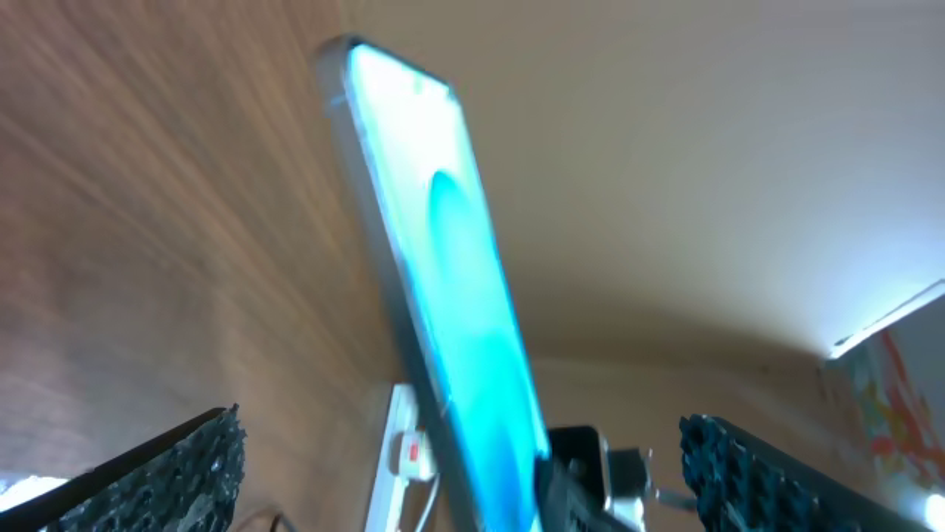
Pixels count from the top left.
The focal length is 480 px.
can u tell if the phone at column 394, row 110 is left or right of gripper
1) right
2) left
2) left
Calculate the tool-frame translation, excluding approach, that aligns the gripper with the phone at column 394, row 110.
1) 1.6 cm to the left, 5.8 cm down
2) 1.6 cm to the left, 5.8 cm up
2) 1.6 cm to the left, 5.8 cm up
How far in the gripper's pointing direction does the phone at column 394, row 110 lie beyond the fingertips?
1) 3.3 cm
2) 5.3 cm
1) 3.3 cm
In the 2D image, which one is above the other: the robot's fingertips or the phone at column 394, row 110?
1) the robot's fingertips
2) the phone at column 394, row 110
2) the phone at column 394, row 110
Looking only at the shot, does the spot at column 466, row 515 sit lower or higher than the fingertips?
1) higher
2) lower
2) lower
